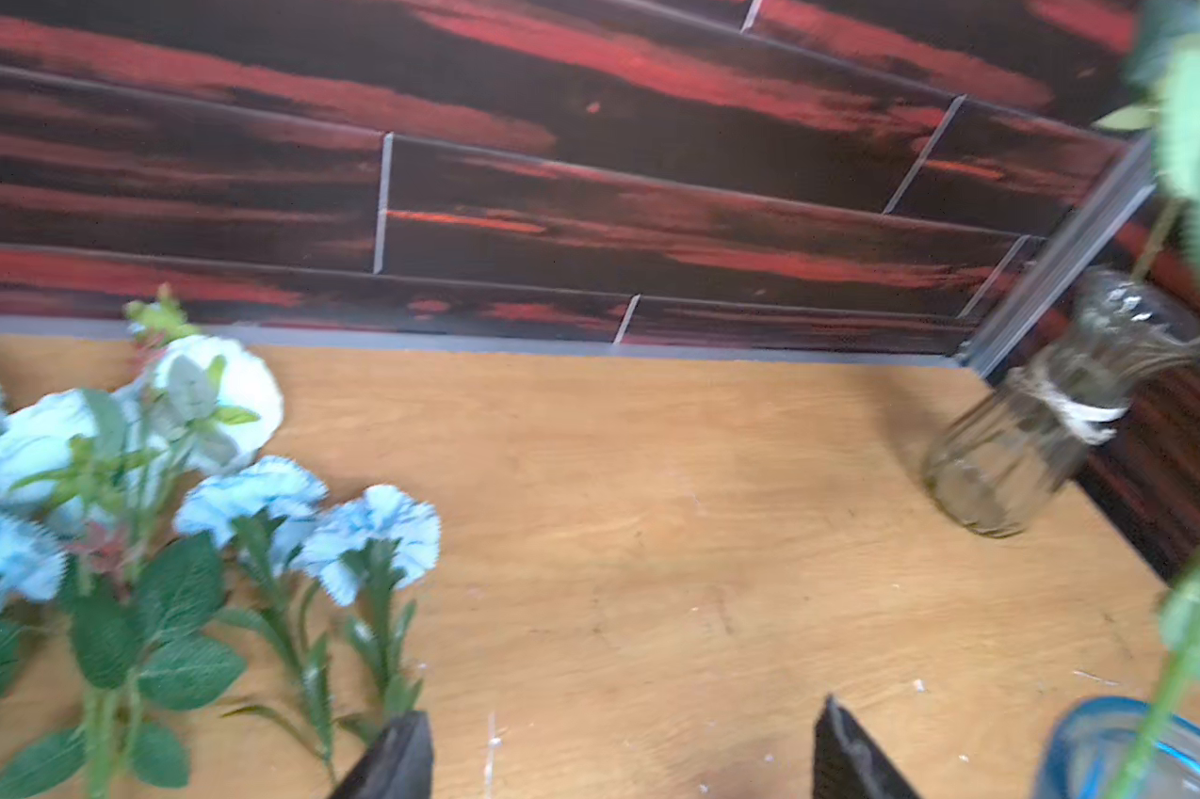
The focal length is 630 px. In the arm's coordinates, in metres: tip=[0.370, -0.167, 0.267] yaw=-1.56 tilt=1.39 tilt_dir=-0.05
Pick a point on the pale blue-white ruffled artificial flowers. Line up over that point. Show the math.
Pale blue-white ruffled artificial flowers: pixel (21, 442)
Spot straight below the gripper: below the image
Gap right in the image ≈ -0.225 m
Gap up in the image ≈ 0.170 m
Image right, in the arm's axes = (cos(yaw), sin(yaw)) = (cos(-1.56), sin(-1.56)) = (0.011, -1.000)
Image up, in the arm's axes = (-sin(yaw), cos(yaw)) = (1.000, 0.011)
Move = gap right × image right + gap up × image up = -0.225 × (0.011, -1.000) + 0.170 × (1.000, 0.011) = (0.168, 0.227) m
New position = tip + move = (0.370, -0.167) + (0.168, 0.227) = (0.538, 0.060) m
Length of the move = √(0.168² + 0.227²) = 0.282 m
Already lined up (within 0.02 m)? 0.282 ≥ 0.02, so no
